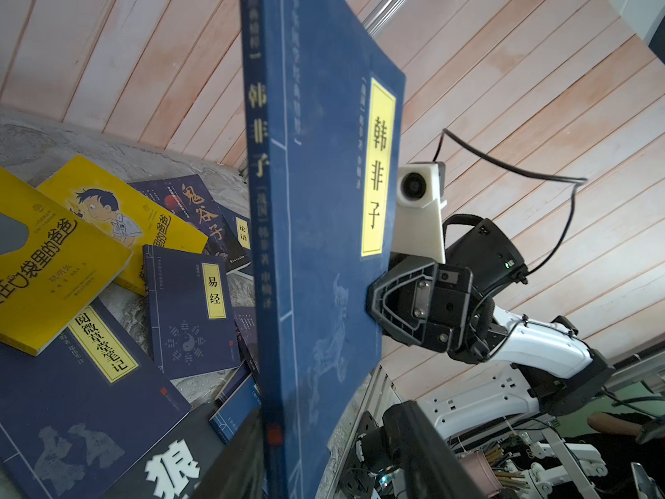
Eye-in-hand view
Say which is more distant from the camera: the spot at (x=184, y=236) or the spot at (x=467, y=448).
[A] the spot at (x=467, y=448)
[B] the spot at (x=184, y=236)
Answer: A
Say which is more distant from the camera: the spot at (x=663, y=195) or the spot at (x=63, y=40).
[A] the spot at (x=63, y=40)
[B] the spot at (x=663, y=195)
Answer: B
Say which is more distant from the camera: the spot at (x=279, y=464) or the spot at (x=101, y=106).
[A] the spot at (x=101, y=106)
[B] the spot at (x=279, y=464)
Answer: A
What's the range from the camera to the spot at (x=390, y=426)?
[A] 509 mm
[B] 1798 mm
[C] 956 mm
[D] 3381 mm
Answer: A
What is the Euclidean distance between the spot at (x=63, y=40) and the spot at (x=663, y=195)?
[A] 650 mm
[B] 374 mm
[C] 1968 mm
[D] 1131 mm
Answer: D
Find the distance between the spot at (x=467, y=448) and the spot at (x=390, y=426).
[A] 359 mm
[B] 191 mm
[C] 678 mm
Answer: A
